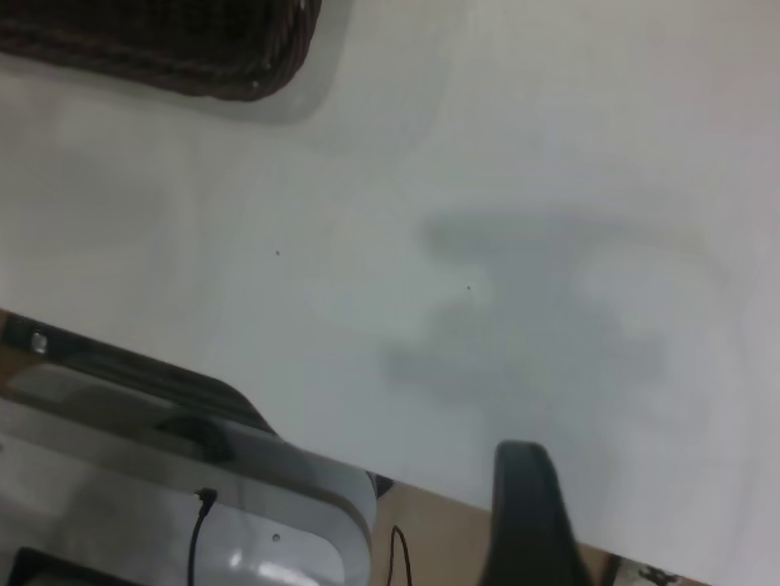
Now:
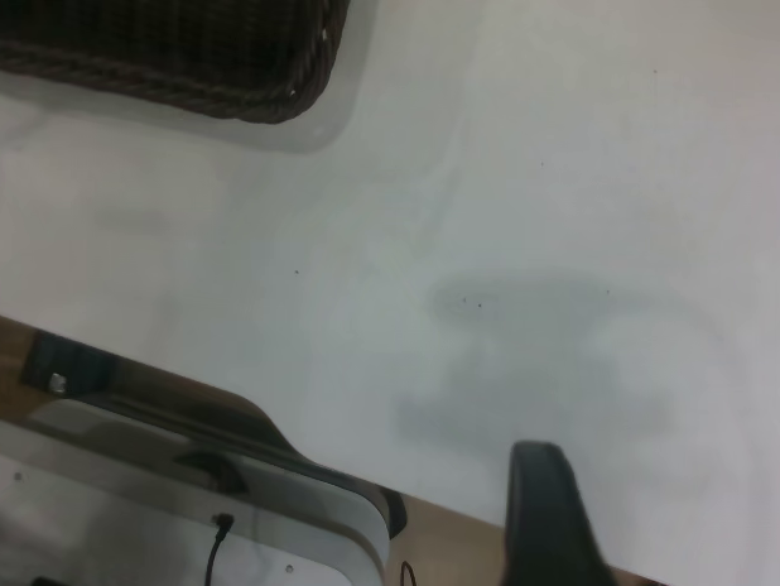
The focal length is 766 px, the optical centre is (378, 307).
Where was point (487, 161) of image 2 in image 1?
[477, 135]
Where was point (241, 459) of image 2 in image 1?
[227, 423]
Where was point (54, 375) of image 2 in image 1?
[36, 335]
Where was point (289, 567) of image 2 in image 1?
[276, 536]
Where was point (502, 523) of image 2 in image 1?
[489, 508]
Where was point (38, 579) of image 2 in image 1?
[22, 549]
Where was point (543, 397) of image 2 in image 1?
[532, 382]
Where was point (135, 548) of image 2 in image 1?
[120, 519]
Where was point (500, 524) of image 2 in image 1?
[487, 508]
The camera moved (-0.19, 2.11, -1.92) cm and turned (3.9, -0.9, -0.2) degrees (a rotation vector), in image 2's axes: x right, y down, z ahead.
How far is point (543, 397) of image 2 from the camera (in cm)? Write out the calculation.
Same point in image 1: (532, 382)
Lens distortion: small
Corrected for the turn = (532, 382) rotated by (-3.9, 0.9, 0.2) degrees = (546, 436)
Disparity in y = 436 - 397 = 39 px
Pixels from centre = 436 - 307 = 129 px
Depth = (focal length * move down - pixels from centre * move ahead) / disparity = (766 * 2.11 - 129 * (-1.92)) / 39 = (1616.26 - (-247.68)) / 39 = 1863.94 / 39 = 47.8 cm
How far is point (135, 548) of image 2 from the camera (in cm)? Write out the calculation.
Same point in image 1: (120, 519)
Lens distortion: small
Corrected for the turn = (120, 519) rotated by (-3.9, 0.9, 0.2) degrees = (127, 574)
Disparity in y = 574 - 548 = 26 px
Pixels from centre = 574 - 307 = 267 px
Depth = (focal length * move down - pixels from centre * move ahead) / disparity = (766 * 2.11 - 267 * (-1.92)) / 26 = (1616.26 - (-512.64)) / 26 = 2128.9 / 26 = 81.9 cm
